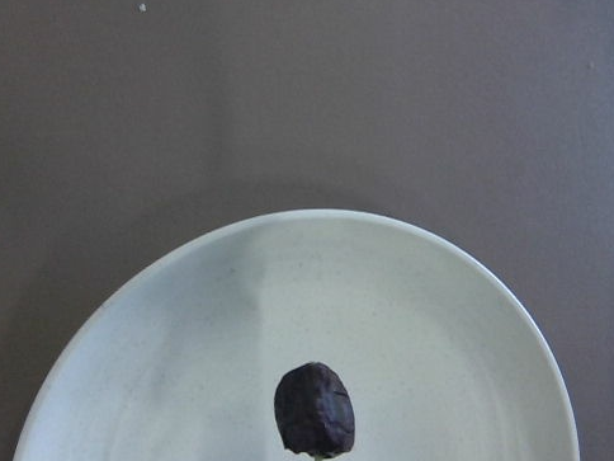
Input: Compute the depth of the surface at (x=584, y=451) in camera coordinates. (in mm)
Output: 251 millimetres.
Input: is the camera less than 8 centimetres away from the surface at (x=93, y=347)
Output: Nope.
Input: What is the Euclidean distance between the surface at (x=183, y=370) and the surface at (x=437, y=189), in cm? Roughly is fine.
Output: 12 centimetres.
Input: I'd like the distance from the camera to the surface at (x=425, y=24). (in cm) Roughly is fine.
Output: 24 centimetres.
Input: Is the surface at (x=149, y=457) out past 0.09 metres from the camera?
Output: Yep.
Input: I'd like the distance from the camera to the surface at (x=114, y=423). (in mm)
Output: 199 millimetres.
